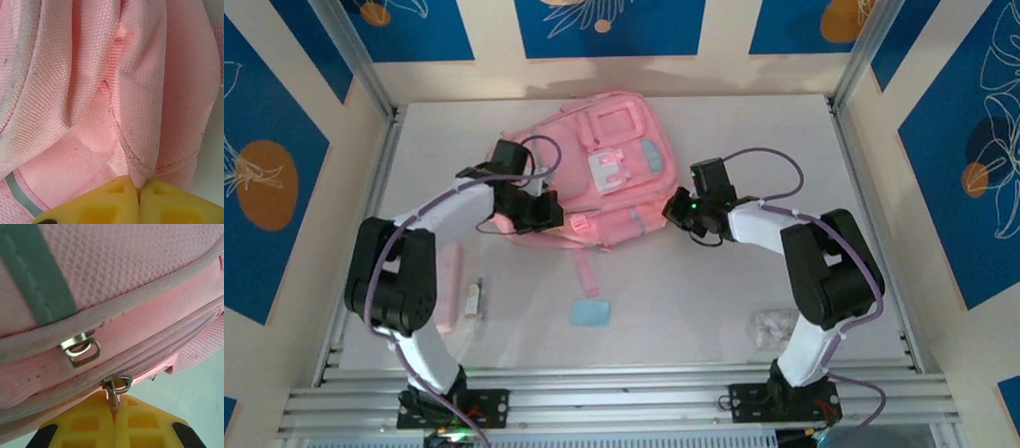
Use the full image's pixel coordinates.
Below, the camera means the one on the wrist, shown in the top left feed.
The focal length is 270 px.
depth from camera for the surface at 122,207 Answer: Roughly 7.2 cm.
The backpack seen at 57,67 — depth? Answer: Roughly 9.0 cm.
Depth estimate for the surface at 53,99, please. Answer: Roughly 9.5 cm.
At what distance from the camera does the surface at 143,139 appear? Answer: Roughly 8.7 cm.
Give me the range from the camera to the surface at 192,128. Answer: Roughly 9.7 cm.
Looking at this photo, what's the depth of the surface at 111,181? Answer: Roughly 8.7 cm.
